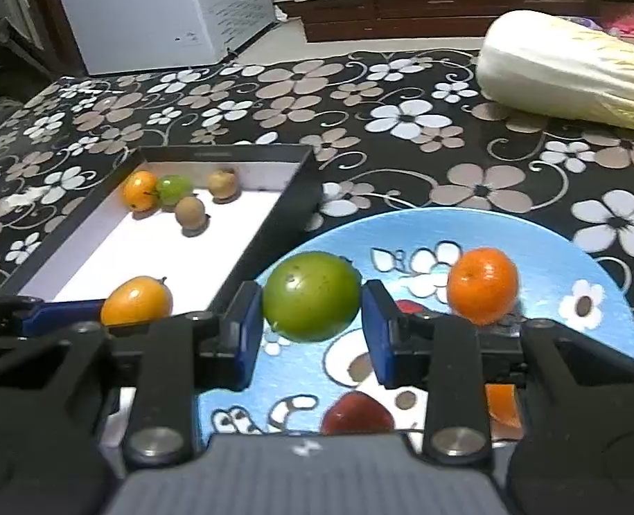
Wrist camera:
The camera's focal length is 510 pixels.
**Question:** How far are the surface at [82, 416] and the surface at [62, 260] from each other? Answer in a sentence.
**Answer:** As the crow flies, the surface at [82, 416] to the surface at [62, 260] is 34.4 centimeters.

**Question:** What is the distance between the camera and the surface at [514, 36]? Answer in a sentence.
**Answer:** From where the picture was taken, the surface at [514, 36] is about 37.0 centimeters away.

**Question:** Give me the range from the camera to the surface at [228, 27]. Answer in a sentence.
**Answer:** The camera sees the surface at [228, 27] at a depth of 195.9 centimeters.

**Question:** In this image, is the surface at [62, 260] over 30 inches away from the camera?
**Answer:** nope

